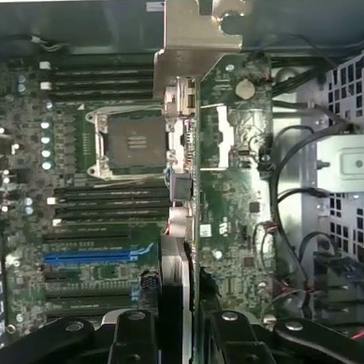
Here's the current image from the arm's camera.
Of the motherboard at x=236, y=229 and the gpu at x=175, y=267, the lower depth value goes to the gpu.
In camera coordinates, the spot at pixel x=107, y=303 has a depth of 384 mm.
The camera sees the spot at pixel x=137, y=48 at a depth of 362 mm.
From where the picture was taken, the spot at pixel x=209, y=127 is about 385 mm away.
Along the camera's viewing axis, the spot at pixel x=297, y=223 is 413 mm out.
